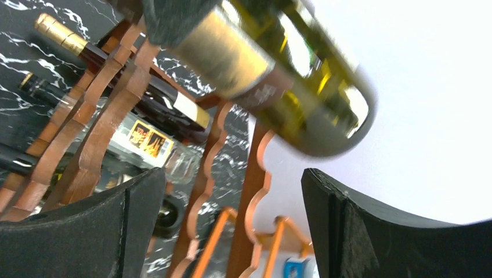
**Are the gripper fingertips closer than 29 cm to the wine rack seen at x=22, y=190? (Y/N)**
Y

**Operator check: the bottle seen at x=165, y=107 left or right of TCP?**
Left, no doubt.

